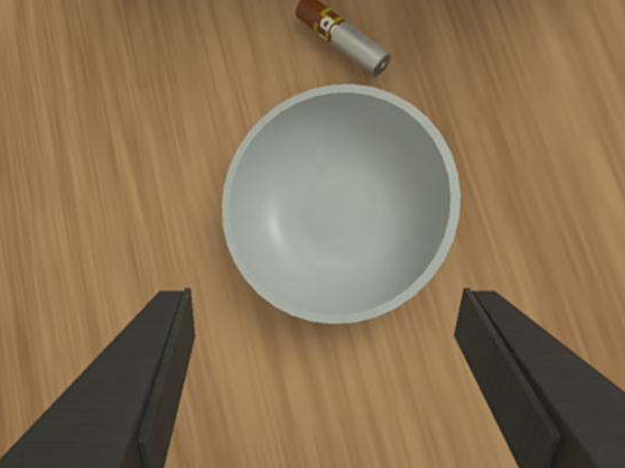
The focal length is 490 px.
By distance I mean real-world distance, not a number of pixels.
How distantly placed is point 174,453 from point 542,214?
0.173 m

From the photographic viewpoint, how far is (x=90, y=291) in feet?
0.735

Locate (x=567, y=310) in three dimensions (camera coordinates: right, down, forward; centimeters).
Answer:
(8.7, 2.6, 17.4)

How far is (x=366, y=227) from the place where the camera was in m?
0.191

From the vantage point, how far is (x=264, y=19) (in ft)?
0.710

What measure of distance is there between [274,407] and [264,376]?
1.3cm

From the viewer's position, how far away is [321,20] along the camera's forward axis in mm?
198

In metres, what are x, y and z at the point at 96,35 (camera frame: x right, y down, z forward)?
(-0.106, -0.098, 0.239)

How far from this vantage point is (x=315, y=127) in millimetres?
194

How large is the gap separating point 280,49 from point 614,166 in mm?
136

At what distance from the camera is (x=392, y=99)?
0.174 meters

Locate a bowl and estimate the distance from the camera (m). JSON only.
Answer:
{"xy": [340, 203], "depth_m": 0.194}

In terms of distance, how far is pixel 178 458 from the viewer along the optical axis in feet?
0.669

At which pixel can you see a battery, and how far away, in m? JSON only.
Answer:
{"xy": [343, 35], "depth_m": 0.195}

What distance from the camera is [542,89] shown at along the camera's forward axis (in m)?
0.184
